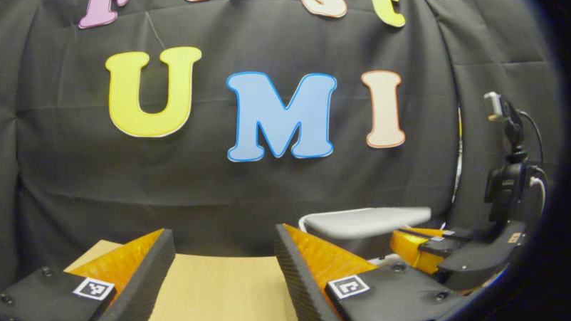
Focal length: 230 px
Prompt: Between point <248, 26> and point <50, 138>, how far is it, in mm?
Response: 912

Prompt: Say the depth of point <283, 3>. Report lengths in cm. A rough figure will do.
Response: 69

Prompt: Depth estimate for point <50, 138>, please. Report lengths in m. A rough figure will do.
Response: 0.51

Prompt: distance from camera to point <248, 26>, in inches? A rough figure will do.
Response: 27

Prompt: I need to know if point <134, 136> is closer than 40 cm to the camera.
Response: no

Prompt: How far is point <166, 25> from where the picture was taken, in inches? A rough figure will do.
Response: 24

